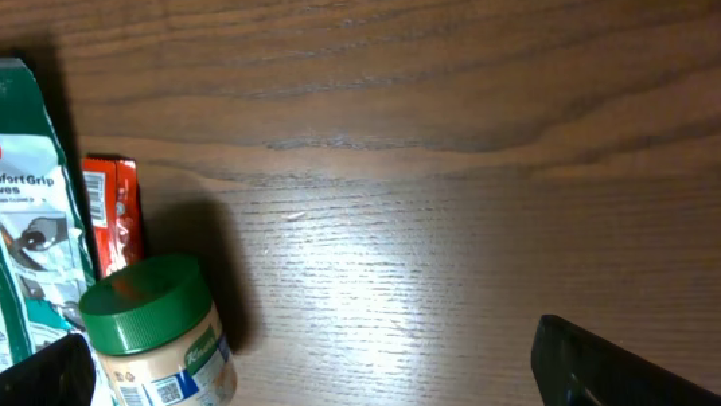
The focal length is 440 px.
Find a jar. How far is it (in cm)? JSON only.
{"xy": [148, 308], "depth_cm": 21.1}
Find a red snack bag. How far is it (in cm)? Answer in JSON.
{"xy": [109, 172], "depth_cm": 25.2}
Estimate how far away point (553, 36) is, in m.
0.174
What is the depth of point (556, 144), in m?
0.188
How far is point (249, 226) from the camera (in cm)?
24.5
